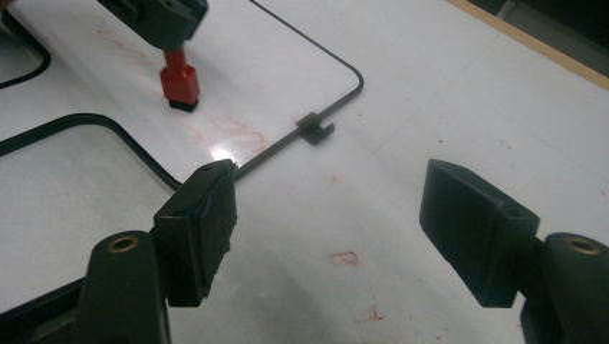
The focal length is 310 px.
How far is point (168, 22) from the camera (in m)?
0.13
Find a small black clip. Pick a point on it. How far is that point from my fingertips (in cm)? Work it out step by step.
Where the fingertips would meet: at (328, 189), depth ≈ 11.2 cm
Small black clip: at (313, 132), depth ≈ 19.1 cm
Forward = object depth - fingertip depth = 19.1 - 11.2 = 7.9 cm
Right of the fingertips ≈ -0.3 cm
Down from the fingertips ≈ -3.0 cm
Straight-line distance = √(forward² + right² + down²) = √(7.9² + (-0.3)² + (-3.0)²) = 8.5 cm
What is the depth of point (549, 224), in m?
0.20
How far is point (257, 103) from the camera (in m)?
0.20
